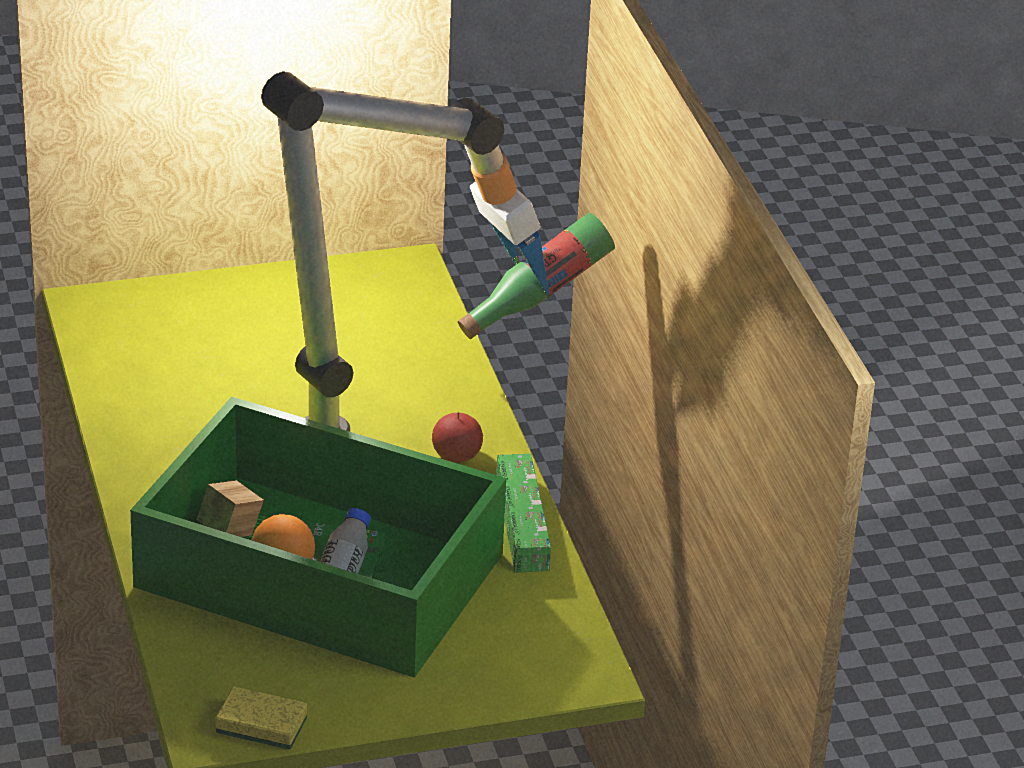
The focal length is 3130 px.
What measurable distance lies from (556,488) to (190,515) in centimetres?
158.9

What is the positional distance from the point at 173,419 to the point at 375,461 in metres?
0.353

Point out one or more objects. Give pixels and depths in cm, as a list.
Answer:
- block (230, 508): 385.4 cm
- sponge (261, 717): 361.6 cm

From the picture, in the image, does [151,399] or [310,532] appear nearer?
[310,532]

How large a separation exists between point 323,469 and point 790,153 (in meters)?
2.609

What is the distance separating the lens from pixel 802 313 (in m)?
3.648

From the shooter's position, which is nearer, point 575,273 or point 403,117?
point 403,117

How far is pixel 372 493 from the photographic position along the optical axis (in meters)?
3.933

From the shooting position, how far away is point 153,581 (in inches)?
150.19

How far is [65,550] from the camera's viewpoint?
15.180ft

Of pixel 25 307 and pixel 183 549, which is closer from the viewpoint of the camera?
pixel 183 549

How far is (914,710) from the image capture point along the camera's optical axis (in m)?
4.991

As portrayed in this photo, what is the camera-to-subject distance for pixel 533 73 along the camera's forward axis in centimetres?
650.6

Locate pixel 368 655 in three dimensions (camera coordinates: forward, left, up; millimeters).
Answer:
(3731, 171, -323)

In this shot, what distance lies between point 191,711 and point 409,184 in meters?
1.034

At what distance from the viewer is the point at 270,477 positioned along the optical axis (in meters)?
3.991

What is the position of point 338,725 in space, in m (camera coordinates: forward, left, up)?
(3.646, 0.202, -0.397)

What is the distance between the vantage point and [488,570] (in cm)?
387.8
